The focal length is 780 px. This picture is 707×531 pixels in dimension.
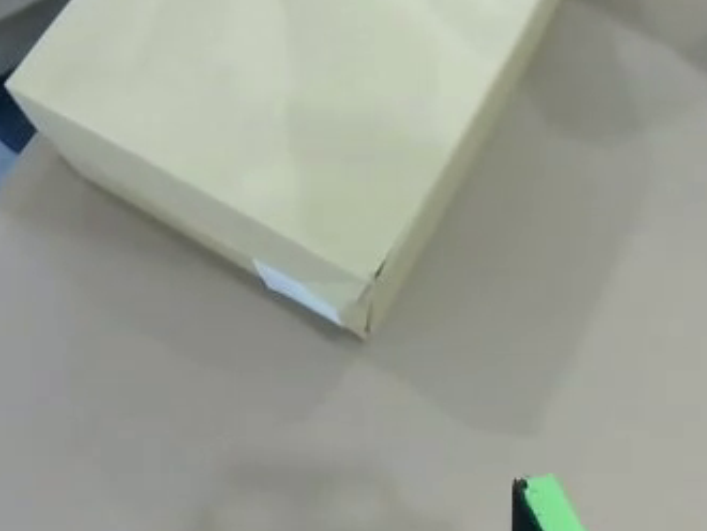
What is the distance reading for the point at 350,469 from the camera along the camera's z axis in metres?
0.437

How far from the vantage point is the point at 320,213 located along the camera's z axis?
1.156ft

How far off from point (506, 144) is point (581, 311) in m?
0.118

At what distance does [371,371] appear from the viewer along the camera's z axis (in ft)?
1.489

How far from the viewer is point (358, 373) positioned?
1.487 feet

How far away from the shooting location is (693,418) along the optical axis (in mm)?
446

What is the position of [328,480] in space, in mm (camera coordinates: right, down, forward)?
(-12, 123, 435)

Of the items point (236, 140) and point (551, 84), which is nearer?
point (236, 140)

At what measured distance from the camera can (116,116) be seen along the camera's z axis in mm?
367

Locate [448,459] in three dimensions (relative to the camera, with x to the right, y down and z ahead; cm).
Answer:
(5.7, 11.1, 43.9)

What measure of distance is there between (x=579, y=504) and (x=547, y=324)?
109 mm

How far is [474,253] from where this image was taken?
1.562 feet

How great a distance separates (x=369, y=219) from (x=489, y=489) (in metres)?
0.185

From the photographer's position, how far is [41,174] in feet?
1.606

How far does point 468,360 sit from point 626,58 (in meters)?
0.247

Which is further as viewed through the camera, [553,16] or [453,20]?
[553,16]

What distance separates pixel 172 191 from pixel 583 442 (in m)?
0.275

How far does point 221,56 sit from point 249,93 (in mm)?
26

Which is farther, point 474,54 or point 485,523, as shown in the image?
point 485,523

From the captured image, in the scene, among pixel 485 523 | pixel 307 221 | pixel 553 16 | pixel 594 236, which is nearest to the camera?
pixel 307 221

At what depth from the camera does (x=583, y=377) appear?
45.3cm

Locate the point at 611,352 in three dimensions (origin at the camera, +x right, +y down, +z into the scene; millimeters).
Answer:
(159, 52, 458)

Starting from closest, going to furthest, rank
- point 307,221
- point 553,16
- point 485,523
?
point 307,221
point 485,523
point 553,16
